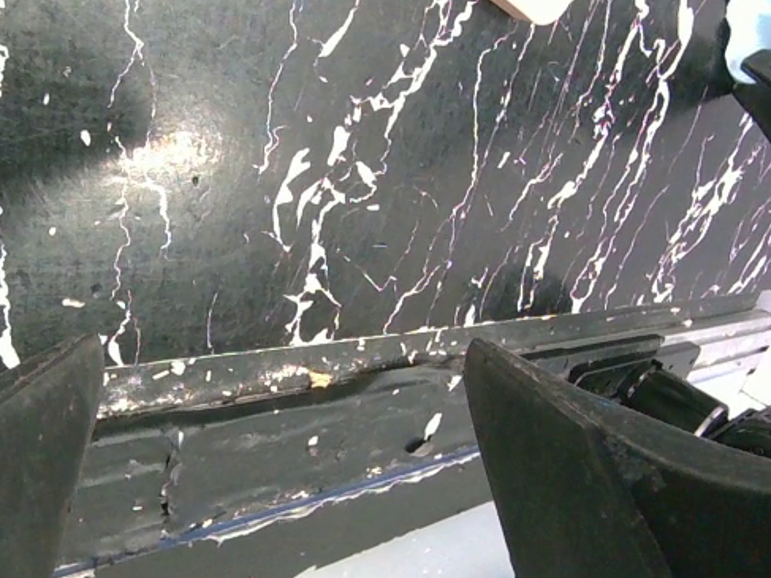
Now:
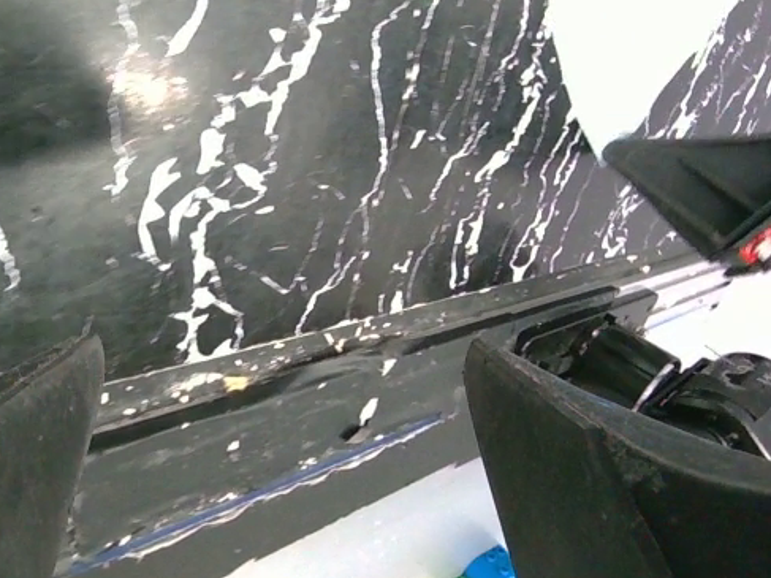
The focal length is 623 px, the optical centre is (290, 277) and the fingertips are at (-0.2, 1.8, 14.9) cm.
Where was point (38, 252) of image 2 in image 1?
[191, 218]
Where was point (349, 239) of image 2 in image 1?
[437, 247]
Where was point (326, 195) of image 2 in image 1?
[424, 202]
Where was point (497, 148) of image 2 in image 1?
[568, 178]
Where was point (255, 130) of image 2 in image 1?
[375, 133]
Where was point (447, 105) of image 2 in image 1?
[530, 132]
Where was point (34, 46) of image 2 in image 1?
[221, 35]
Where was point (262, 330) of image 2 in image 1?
[354, 324]
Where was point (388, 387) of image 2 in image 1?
[452, 403]
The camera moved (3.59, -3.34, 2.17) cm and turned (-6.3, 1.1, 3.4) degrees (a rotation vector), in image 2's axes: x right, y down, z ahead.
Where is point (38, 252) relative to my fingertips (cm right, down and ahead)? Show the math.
Match in image 1: (191, 218)
Lens distortion: small
Corrected for the turn = (191, 218) rotated by (6.3, -1.1, -3.4) degrees = (172, 154)
Disparity in x = 172 − 38 = 134 px
Pixels from centre = 172 − 290 = -118 px
Depth = (focal length × move right − pixels from centre × move ahead) ÷ disparity = (623 × 3.59 − (-118) × 2.17) ÷ 134 = (2236.57 − (-256.06)) ÷ 134 = 2492.63 ÷ 134 = 18.6 cm
Right of the camera = (x − centre x) × depth ÷ focal length = (38 − 290) × 18.6 ÷ 623 = -7.5 cm
Down from the camera = (y − centre y) × depth ÷ focal length = (252 − 277) × 18.6 ÷ 623 = -0.7 cm
Offset = (right, down, depth) − fingertips = (-7.5, -0.7, 18.6) − (-0.2, 1.8, 14.9) = (-7.3, -2.5, 3.7) cm
Between the fingers? no
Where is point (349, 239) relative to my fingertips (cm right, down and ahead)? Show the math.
Match in image 1: (437, 247)
Lens distortion: small
Corrected for the turn = (437, 247) rotated by (6.3, -1.1, -3.4) degrees = (422, 170)
Disparity in x = 422 − 349 = 73 px
Pixels from centre = 422 − 290 = 132 px
Depth = (focal length × move right − pixels from centre × move ahead) ÷ disparity = (623 × 3.59 − 132 × 2.17) ÷ 73 = (2236.57 − 286.44) ÷ 73 = 1950.13 ÷ 73 = 26.7 cm
Right of the camera = (x − centre x) × depth ÷ focal length = (349 − 290) × 26.7 ÷ 623 = 2.5 cm
Down from the camera = (y − centre y) × depth ÷ focal length = (239 − 277) × 26.7 ÷ 623 = -1.6 cm
Offset = (right, down, depth) − fingertips = (2.5, -1.6, 26.7) − (-0.2, 1.8, 14.9) = (2.7, -3.4, 11.8) cm
Between the fingers? no
